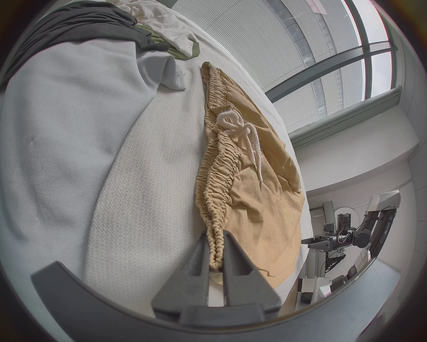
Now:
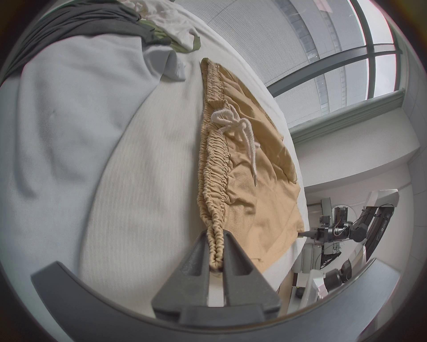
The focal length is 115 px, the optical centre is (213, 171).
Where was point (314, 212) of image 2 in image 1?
[317, 216]
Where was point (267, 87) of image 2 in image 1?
[265, 93]
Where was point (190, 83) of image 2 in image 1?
[190, 92]
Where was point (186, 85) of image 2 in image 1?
[186, 95]
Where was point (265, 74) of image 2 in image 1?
[263, 81]
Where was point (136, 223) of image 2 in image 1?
[138, 262]
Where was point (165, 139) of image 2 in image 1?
[164, 161]
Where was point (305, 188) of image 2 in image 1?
[307, 192]
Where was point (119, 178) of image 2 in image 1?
[114, 213]
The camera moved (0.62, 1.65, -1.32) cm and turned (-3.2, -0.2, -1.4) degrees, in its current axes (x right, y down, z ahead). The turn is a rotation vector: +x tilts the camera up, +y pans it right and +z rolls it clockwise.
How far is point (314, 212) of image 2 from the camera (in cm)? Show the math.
In image 1: (317, 216)
Lens distortion: too large to triangulate
Depth by eye ≈ 175.1 cm
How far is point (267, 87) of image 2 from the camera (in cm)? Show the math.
In image 1: (265, 93)
Lens distortion: too large to triangulate
Depth by eye ≈ 111.0 cm
